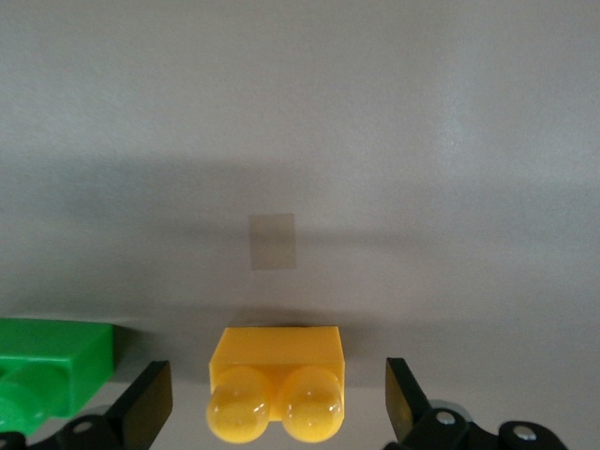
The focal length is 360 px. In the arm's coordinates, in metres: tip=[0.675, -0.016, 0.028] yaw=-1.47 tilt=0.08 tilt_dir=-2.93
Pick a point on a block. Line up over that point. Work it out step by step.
Block: at (274, 374)
Where the gripper would land: (281, 356)
Offset right in the image ≈ -0.004 m
Offset up in the image ≈ -0.007 m
Image right, in the arm's axes = (cos(yaw), sin(yaw)) = (cos(-1.47), sin(-1.47)) = (0.101, -0.995)
Image up, in the arm's axes = (-sin(yaw), cos(yaw)) = (0.995, 0.101)
Move = offset right × image right + offset up × image up = -0.004 × (0.101, -0.995) + (-0.007) × (0.995, 0.101) = (-0.007, 0.003) m
Target = tip + move = (0.675, -0.016) + (-0.007, 0.003) = (0.668, -0.013) m
Length of the move = √((-0.007)² + 0.003²) = 0.008 m
Already lined up (within 0.02 m)? 0.008 < 0.02, so yes
